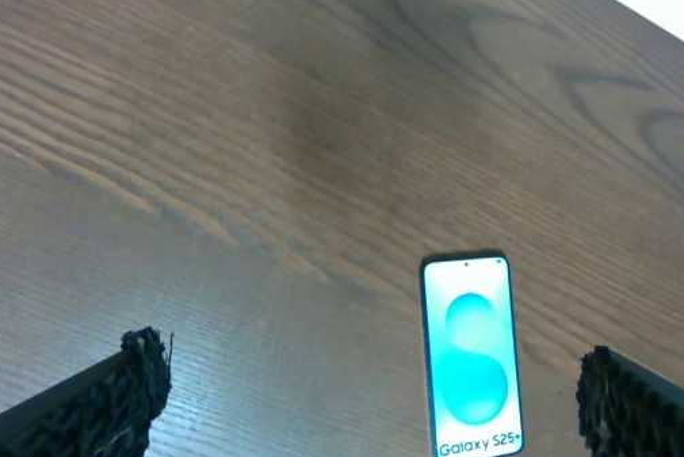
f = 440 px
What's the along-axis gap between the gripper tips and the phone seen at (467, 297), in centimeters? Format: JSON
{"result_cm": 21.6}
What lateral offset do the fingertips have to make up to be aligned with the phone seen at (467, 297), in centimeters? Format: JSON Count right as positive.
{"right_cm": 7.6}
